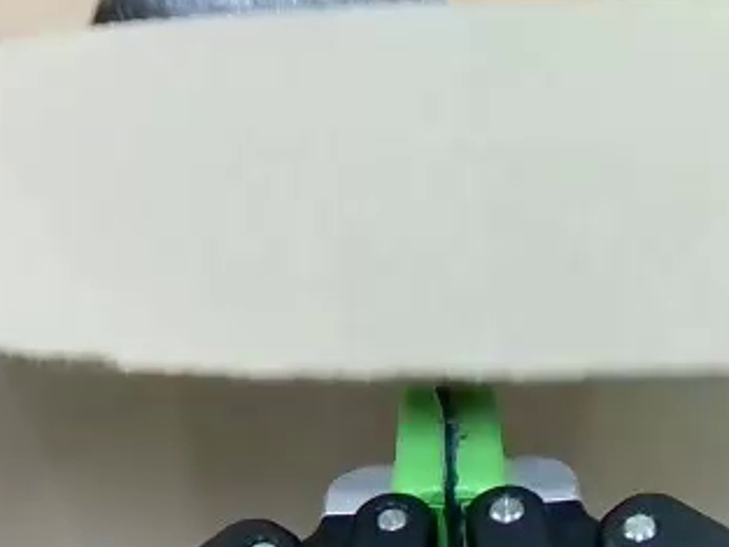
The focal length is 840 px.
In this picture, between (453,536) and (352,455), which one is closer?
(453,536)

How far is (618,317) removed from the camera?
0.12 metres

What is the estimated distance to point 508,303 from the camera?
13.0 centimetres

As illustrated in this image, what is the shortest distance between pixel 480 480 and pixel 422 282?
0.122 feet

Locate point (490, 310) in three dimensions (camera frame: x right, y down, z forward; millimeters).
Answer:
(19, 6, 130)

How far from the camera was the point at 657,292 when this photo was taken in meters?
0.13

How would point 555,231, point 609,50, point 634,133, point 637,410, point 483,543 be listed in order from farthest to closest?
point 637,410 → point 609,50 → point 634,133 → point 555,231 → point 483,543

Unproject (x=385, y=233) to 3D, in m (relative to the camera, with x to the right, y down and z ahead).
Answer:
(0.004, -0.007, 0.151)

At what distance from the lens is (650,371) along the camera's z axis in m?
0.12

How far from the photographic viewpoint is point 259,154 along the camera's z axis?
178 mm

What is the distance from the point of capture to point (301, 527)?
267mm

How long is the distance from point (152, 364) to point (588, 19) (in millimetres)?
134

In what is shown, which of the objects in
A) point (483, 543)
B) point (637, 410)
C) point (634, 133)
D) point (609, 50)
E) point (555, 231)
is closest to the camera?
point (483, 543)

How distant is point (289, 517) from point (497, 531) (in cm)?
17.8

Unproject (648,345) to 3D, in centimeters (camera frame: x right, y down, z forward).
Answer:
(4.2, 1.1, 12.0)

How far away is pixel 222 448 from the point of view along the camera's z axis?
0.931ft

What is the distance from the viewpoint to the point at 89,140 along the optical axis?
0.19 metres

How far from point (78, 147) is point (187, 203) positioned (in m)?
0.04

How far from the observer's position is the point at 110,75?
0.21 m

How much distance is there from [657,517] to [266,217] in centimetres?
9.4

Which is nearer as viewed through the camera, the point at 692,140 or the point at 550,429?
the point at 692,140

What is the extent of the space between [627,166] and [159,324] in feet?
0.29

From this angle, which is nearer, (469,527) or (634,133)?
(469,527)
